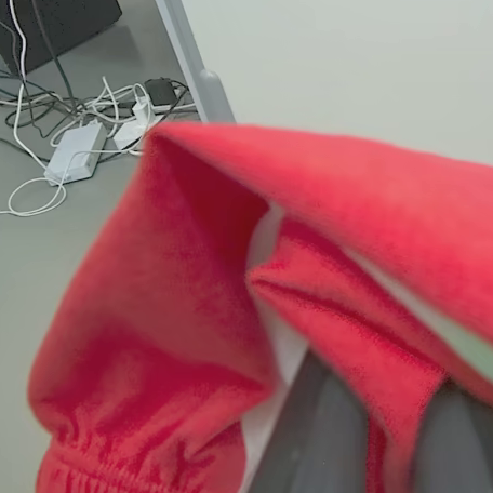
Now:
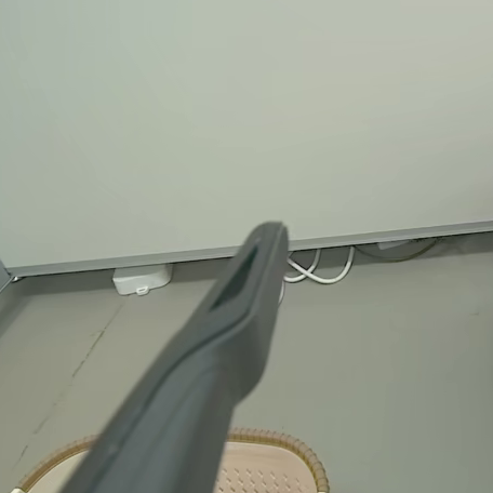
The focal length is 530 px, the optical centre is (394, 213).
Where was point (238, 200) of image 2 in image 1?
[480, 139]
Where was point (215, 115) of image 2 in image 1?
[484, 41]
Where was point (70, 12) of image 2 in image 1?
out of view
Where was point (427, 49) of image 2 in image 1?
out of view
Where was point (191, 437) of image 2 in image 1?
on the gripper
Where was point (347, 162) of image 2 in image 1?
out of view
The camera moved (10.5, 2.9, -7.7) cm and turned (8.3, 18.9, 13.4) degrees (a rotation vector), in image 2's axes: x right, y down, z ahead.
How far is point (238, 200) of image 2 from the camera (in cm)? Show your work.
Match in image 1: (480, 139)
Lens distortion: small
Without the rotation = (480, 139) rotated by (-8.3, -18.9, -13.4) degrees = (294, 219)
Disparity in x = 294 - 238 = 56 px
Pixels from centre = 294 - 394 = -100 px
Depth = (focal length × move right - pixels from centre × move ahead) / disparity = (530 × 10.5 - (-100) × (-7.7)) / 56 = (5565 - 770) / 56 = 4795 / 56 = 85.6 cm
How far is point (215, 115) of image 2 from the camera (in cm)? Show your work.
Match in image 1: (484, 41)
Lens distortion: small
Without the rotation = (484, 41) rotated by (-8.3, -18.9, -13.4) degrees = (276, 126)
Disparity in x = 276 - 215 = 61 px
Pixels from centre = 276 - 394 = -118 px
Depth = (focal length × move right - pixels from centre × move ahead) / disparity = (530 × 10.5 - (-118) × (-7.7)) / 61 = (5565 - 908.6) / 61 = 4656.4 / 61 = 76.3 cm
